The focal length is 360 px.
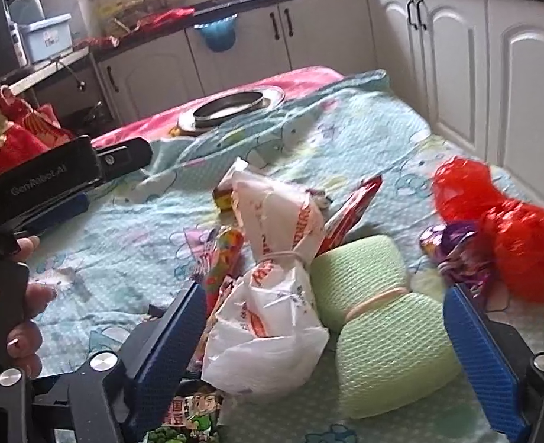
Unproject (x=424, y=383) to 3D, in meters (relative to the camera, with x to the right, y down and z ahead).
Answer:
(0.078, 0.089, 0.168)

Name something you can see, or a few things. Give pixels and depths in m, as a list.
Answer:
- green snack packet (189, 440): 0.186 m
- green sponge (388, 339): 0.186 m
- red bag (506, 237): 0.199 m
- purple wrapper (456, 259): 0.231 m
- tied white bag (269, 297): 0.190 m

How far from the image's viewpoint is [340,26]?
4.755ft

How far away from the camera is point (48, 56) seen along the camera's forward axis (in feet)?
3.517

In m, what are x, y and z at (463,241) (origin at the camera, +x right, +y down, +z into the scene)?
(0.131, 0.015, 0.225)

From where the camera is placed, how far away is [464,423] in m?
0.156

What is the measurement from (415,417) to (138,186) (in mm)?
410

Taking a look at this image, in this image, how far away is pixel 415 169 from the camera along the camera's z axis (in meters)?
0.352

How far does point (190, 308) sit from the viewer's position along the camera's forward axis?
4.37 inches

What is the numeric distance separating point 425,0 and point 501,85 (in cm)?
44.4

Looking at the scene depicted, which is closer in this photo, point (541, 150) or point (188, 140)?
point (188, 140)

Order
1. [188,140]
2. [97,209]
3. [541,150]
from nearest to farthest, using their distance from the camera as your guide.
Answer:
[97,209] → [188,140] → [541,150]

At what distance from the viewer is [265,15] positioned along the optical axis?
138.7 centimetres

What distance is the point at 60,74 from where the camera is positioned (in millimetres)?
1337

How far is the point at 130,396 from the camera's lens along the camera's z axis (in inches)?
2.97

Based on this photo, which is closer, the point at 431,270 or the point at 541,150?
the point at 431,270

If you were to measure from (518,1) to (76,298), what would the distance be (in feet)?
3.268

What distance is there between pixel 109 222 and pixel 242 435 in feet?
1.027
